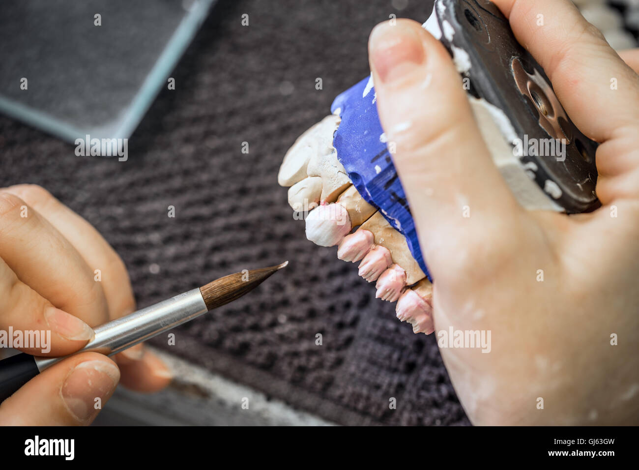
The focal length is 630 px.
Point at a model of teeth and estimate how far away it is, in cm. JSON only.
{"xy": [354, 223], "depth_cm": 13.9}
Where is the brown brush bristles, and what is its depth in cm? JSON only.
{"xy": [235, 286], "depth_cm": 14.5}
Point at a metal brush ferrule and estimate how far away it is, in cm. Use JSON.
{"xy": [140, 325], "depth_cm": 14.3}
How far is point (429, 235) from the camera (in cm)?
11.3
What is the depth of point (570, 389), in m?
0.115
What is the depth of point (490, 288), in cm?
11.1
